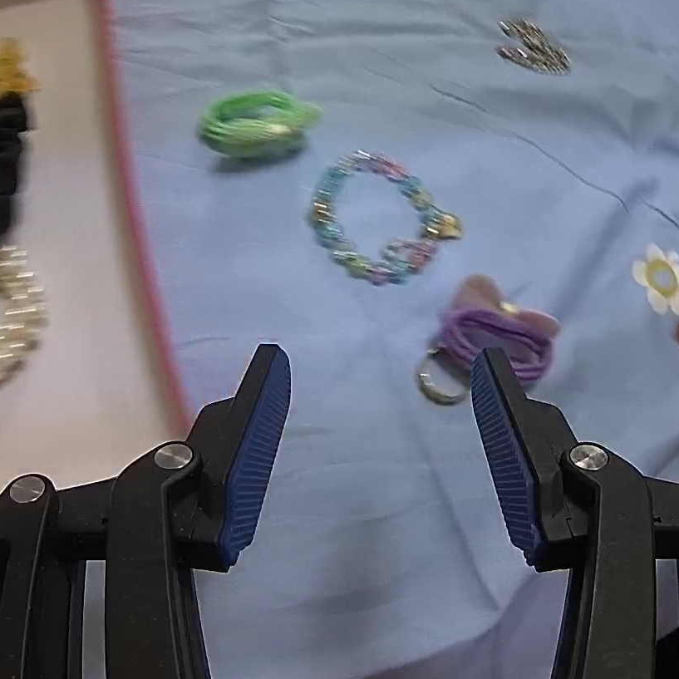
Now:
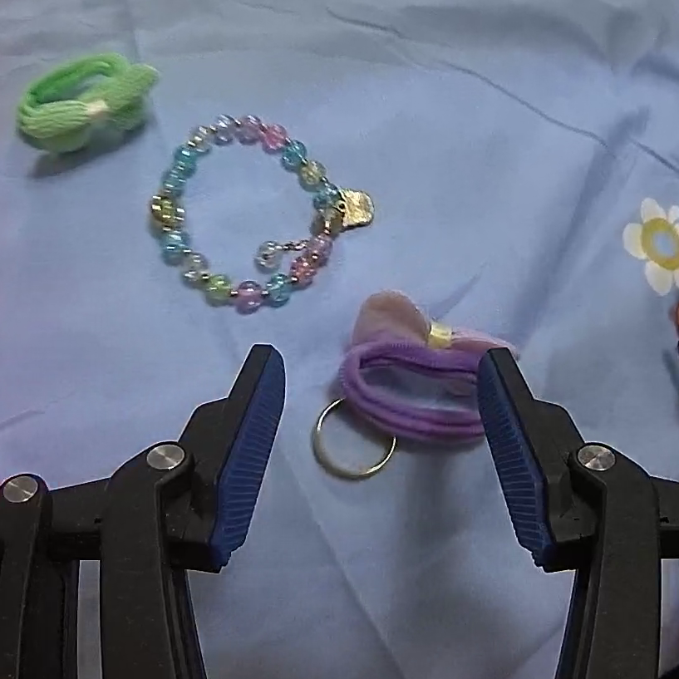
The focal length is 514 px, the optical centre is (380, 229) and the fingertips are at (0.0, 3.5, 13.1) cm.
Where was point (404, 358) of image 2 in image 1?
[487, 322]
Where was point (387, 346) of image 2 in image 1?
[476, 312]
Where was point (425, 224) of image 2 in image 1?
[497, 242]
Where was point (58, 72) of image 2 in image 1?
[235, 98]
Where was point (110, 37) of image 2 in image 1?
[267, 78]
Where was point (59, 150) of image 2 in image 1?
[239, 155]
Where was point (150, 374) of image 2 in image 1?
[308, 319]
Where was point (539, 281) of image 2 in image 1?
[572, 290]
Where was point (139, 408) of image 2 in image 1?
[298, 342]
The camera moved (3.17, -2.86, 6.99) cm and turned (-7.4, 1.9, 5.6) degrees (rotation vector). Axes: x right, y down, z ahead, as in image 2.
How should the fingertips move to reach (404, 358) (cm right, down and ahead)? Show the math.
In image 1: (487, 322)
Lens distortion: small
With the camera's turn undone = (487, 322) rotated by (7.4, -1.9, -5.6) degrees = (473, 245)
Disparity in y = 245 − 358 = -113 px
Pixels from centre = 245 − 229 = 16 px
Depth = (focal length × move down − pixels from centre × move ahead) / disparity = (514 × (-2.86) − 16 × 6.99) / (-113) = (-1470.04 − 111.84) / (-113) = -1581.88 / (-113) = 14.0 cm
Right of the camera = (x − centre x) × depth / focal length = (404 − 380) × 14.0 / 514 = 0.7 cm
Down from the camera = (y − centre y) × depth / focal length = (358 − 229) × 14.0 / 514 = 3.5 cm
From the fingertips = (right, down, depth) − fingertips = (0.7, 3.5, 14.0) − (0.0, 3.5, 13.1) = (0.7, 0.0, 0.9) cm
Would the fingertips close on that exact spot? maybe
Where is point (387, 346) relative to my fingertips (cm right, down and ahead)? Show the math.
In image 1: (476, 312)
Lens distortion: small
With the camera's turn undone = (476, 312) rotated by (7.4, -1.9, -5.6) degrees = (462, 236)
Disparity in y = 236 − 346 = -110 px
Pixels from centre = 236 − 229 = 7 px
Depth = (focal length × move down − pixels from centre × move ahead) / disparity = (514 × (-2.86) − 7 × 6.99) / (-110) = (-1470.04 − 48.93) / (-110) = -1518.97 / (-110) = 13.8 cm
Right of the camera = (x − centre x) × depth / focal length = (387 − 380) × 13.8 / 514 = 0.2 cm
Down from the camera = (y − centre y) × depth / focal length = (346 − 229) × 13.8 / 514 = 3.1 cm
From the fingertips = (right, down, depth) − fingertips = (0.2, 3.1, 13.8) − (0.0, 3.5, 13.1) = (0.2, -0.4, 0.7) cm
Would the fingertips close on that exact spot? maybe
